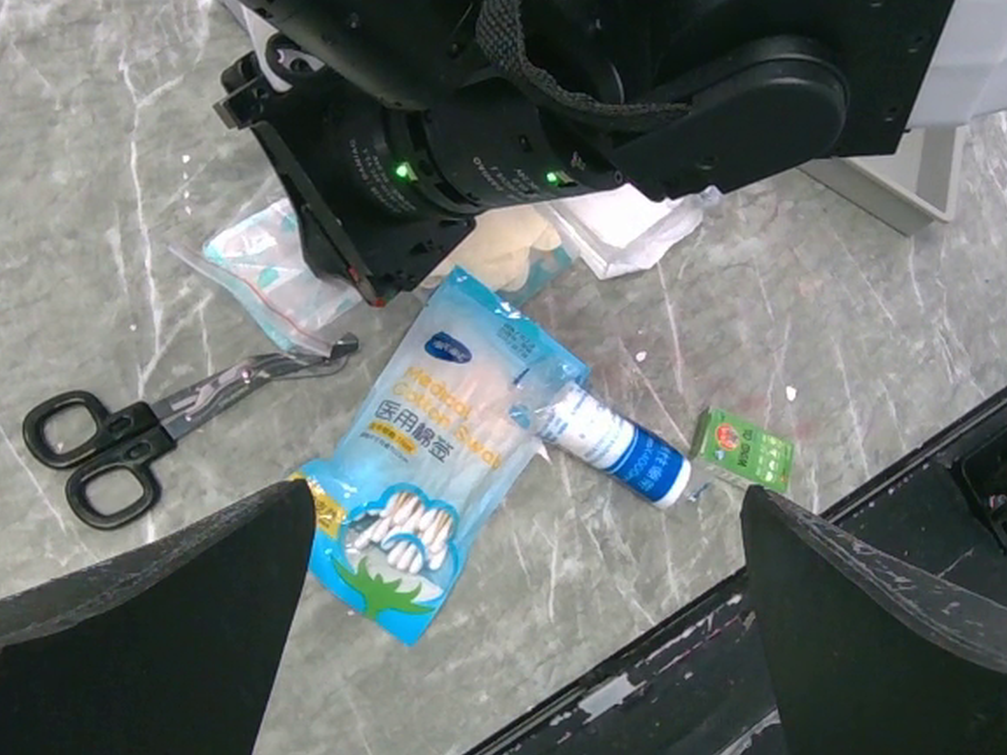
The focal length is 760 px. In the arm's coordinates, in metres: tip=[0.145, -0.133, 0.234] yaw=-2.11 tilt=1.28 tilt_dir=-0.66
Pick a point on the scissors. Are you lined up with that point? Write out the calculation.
Scissors: pixel (138, 434)
Spot straight below the gripper: (358, 611)
Error right in the image ≈ -0.103 m
Error up in the image ≈ 0.070 m
Image right, in the arm's axes = (cos(yaw), sin(yaw)) = (cos(-2.11), sin(-2.11)) = (-0.513, -0.858)
Image up, in the arm's axes = (-sin(yaw), cos(yaw)) = (0.858, -0.513)
Move = error right × image right + error up × image up = -0.103 × (-0.513, -0.858) + 0.070 × (0.858, -0.513) = (0.113, 0.052) m
New position = tip + move = (0.145, -0.133) + (0.113, 0.052) = (0.258, -0.081) m
Length of the move = √(0.113² + 0.052²) = 0.124 m
Lined up (within 0.02 m)? 0.124 ≥ 0.02, so no
